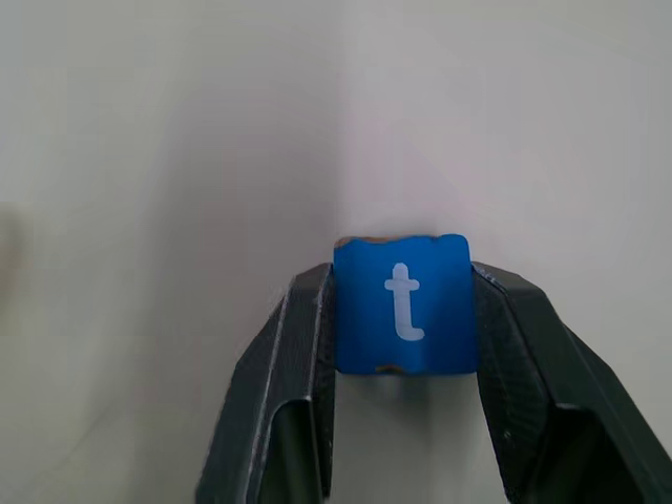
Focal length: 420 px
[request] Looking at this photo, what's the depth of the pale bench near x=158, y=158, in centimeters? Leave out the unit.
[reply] 11.8
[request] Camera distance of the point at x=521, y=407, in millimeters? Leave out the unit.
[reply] 66
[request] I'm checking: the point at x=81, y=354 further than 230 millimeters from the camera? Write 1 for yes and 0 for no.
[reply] 0
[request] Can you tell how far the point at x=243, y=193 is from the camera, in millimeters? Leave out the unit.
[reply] 114
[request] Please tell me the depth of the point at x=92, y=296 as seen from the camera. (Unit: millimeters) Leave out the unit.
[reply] 105
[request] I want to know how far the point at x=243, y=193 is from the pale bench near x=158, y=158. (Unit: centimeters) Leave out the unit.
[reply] 2.8
